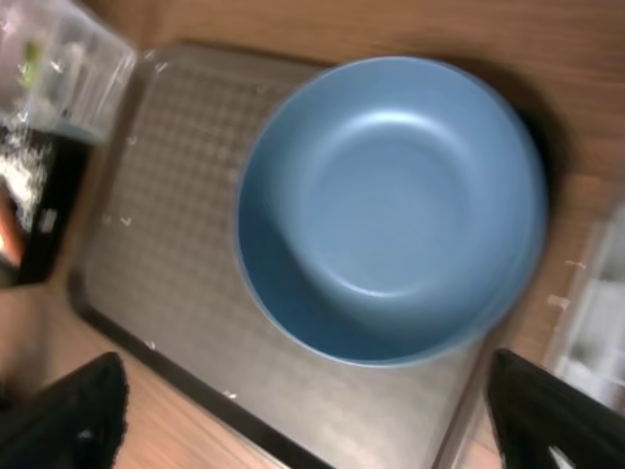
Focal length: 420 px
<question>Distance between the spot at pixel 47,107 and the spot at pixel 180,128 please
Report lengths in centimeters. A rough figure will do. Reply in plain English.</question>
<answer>The distance separating the spot at pixel 47,107 and the spot at pixel 180,128 is roughly 12 cm.</answer>
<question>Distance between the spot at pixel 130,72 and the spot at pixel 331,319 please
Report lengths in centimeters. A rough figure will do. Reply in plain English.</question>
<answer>The distance separating the spot at pixel 130,72 and the spot at pixel 331,319 is roughly 34 cm.</answer>
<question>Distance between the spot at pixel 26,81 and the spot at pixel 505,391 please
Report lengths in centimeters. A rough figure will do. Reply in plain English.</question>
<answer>The distance separating the spot at pixel 26,81 and the spot at pixel 505,391 is roughly 64 cm.</answer>
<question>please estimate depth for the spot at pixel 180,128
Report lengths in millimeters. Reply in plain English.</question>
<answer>The camera is separated from the spot at pixel 180,128 by 412 mm.</answer>
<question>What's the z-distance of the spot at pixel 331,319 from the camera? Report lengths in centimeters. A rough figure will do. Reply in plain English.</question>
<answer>In this image, the depth of the spot at pixel 331,319 is roughly 31 cm.</answer>
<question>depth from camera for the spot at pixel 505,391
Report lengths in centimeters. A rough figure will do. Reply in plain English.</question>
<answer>The distance between the lens and the spot at pixel 505,391 is 9 cm.</answer>
